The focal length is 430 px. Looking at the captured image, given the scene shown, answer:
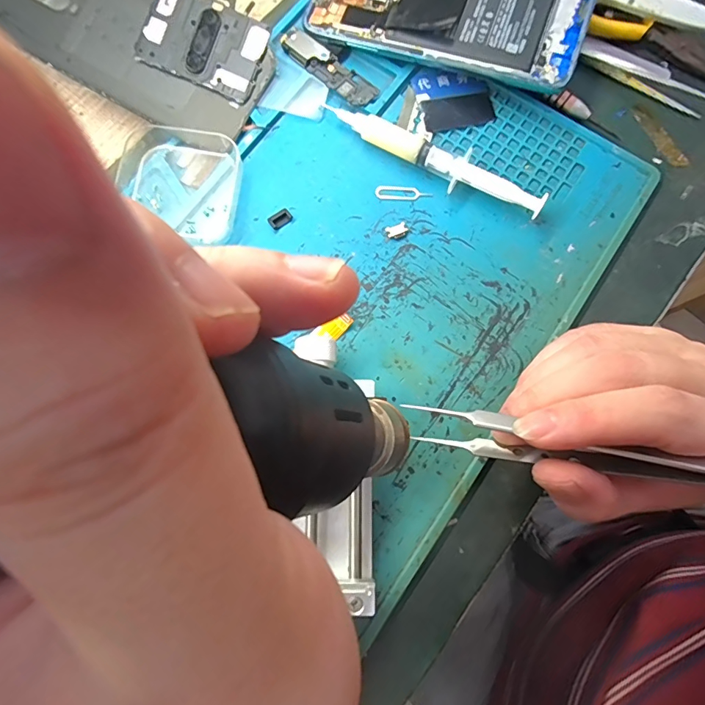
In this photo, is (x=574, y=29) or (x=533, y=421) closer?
(x=533, y=421)

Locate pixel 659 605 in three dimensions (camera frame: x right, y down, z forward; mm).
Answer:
(199, 164, 279)

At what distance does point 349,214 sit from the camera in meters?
0.247

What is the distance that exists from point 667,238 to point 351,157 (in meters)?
0.188

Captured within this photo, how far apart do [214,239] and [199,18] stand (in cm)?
13.1

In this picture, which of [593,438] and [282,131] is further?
[282,131]

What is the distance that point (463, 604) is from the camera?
0.208m

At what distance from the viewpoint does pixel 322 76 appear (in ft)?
0.854

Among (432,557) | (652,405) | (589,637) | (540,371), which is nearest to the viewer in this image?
(652,405)

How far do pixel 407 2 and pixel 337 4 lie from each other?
4.3cm

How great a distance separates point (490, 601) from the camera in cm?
38.4

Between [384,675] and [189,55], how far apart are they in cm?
34.0

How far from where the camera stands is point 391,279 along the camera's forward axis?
0.783ft

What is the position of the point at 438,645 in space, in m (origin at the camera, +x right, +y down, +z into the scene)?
(0.040, 0.138, 0.203)

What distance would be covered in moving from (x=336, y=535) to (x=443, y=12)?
29.6 cm

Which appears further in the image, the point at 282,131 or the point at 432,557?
the point at 282,131

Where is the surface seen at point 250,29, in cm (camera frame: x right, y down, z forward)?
(-6.0, -19.0, 25.2)

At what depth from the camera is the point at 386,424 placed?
0.142m

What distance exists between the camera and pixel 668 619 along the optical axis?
271mm

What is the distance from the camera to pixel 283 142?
0.841 ft

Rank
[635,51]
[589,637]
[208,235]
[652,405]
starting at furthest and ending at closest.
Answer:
1. [589,637]
2. [635,51]
3. [208,235]
4. [652,405]

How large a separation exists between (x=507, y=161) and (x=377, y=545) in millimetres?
226

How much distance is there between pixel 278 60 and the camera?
26.3cm
